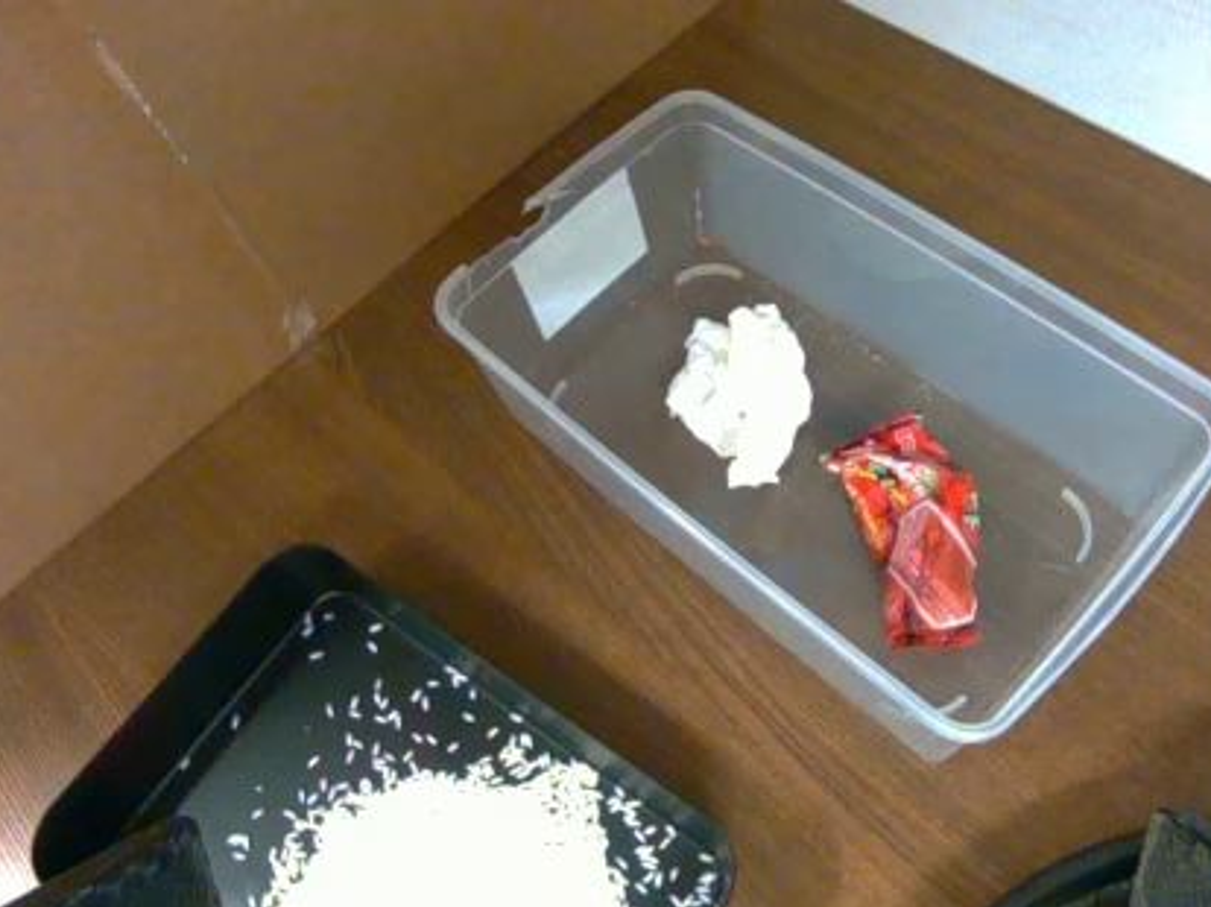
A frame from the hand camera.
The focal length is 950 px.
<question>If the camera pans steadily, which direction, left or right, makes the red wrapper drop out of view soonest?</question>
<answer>left</answer>
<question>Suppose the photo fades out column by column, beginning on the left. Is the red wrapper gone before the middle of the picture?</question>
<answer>no</answer>
